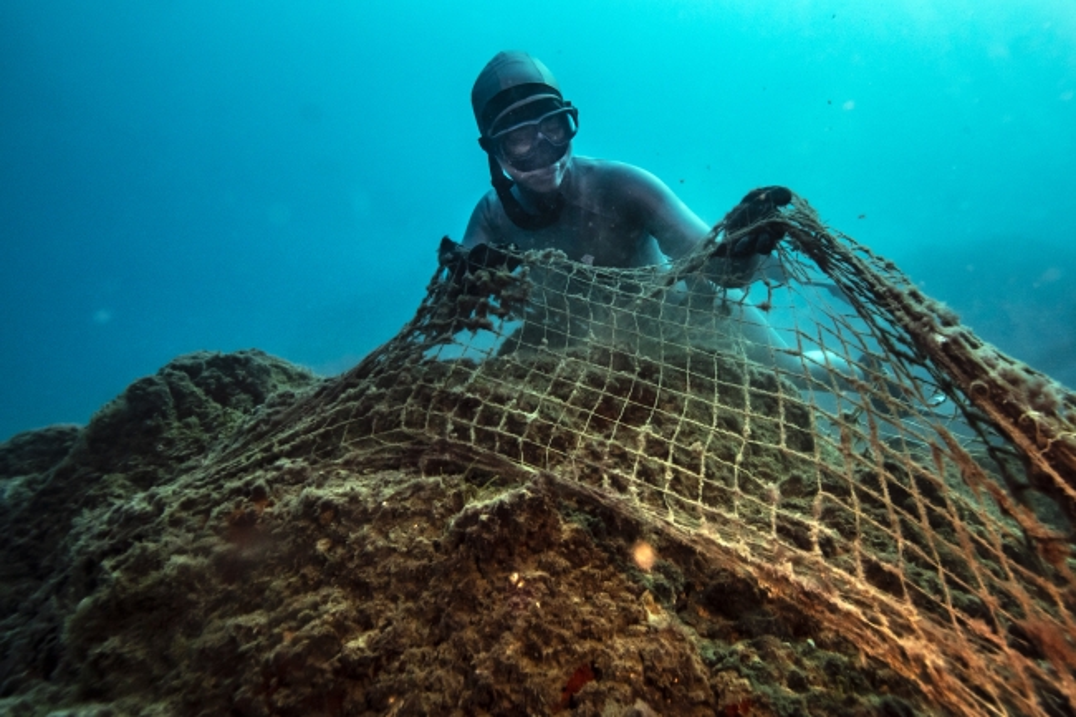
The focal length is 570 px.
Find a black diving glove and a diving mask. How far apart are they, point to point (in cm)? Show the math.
Black diving glove: at (475, 257), depth ≈ 87.0 cm
Diving mask: at (532, 139), depth ≈ 124.8 cm
Offset across the image ≈ 33.5 cm
Depth offset = 124.8 - 87.0 = 37.8 cm
Total distance = √(offset across the image² + depth offset²) = √(33.5² + 37.8²) = 50.5 cm
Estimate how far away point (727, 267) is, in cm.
87.7
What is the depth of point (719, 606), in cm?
59.0
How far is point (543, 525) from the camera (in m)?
0.602
